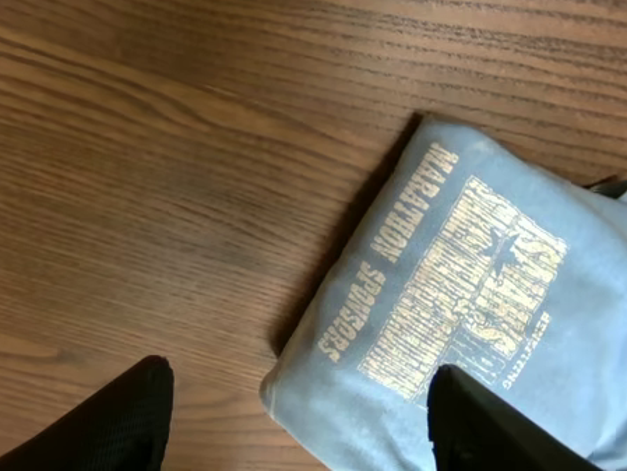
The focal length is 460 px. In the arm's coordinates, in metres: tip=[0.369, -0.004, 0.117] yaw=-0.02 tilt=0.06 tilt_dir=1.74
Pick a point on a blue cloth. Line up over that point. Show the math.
Blue cloth: at (513, 276)
Where the gripper would land: (306, 189)
Error right in the picture ≈ 0.085 m
Error up in the picture ≈ -0.022 m
Picture right, in the arm's axes = (cos(yaw), sin(yaw)) = (cos(-0.02), sin(-0.02)) = (1.000, -0.020)
Picture up, in the arm's axes = (-sin(yaw), cos(yaw)) = (0.020, 1.000)
Move = error right × picture right + error up × picture up = 0.085 × (1.000, -0.020) + (-0.022) × (0.020, 1.000) = (0.085, -0.024) m
New position = tip + move = (0.369, -0.004) + (0.085, -0.024) = (0.454, -0.028) m
Length of the move = √(0.085² + (-0.024)²) = 0.088 m
Lined up before moving (within 0.02 m)? 0.088 ≥ 0.02, so no
